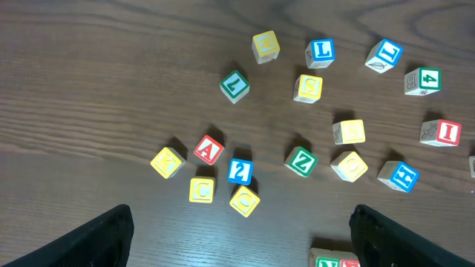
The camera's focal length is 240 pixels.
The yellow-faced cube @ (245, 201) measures 3 cm across.
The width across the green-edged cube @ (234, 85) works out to 3 cm.
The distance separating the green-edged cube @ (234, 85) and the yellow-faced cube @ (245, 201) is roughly 15 cm.
